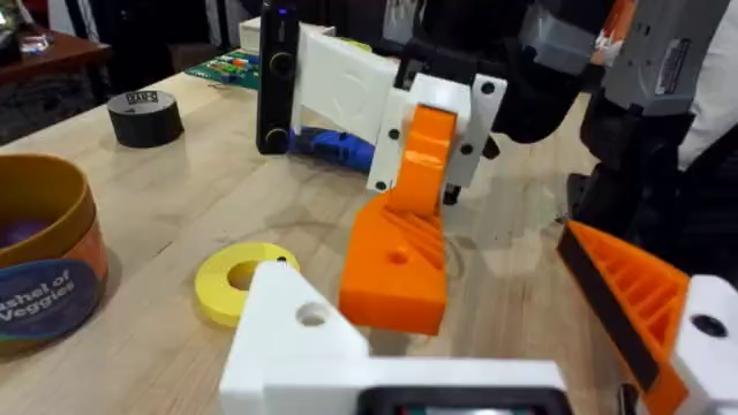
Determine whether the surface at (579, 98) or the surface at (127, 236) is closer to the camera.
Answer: It's the surface at (127, 236).
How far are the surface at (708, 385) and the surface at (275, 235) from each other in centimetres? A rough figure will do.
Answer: It's about 37 centimetres.
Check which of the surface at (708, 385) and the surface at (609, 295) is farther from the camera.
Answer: The surface at (609, 295) is deeper.
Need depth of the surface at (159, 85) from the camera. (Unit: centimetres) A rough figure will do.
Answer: About 75 centimetres from the camera.
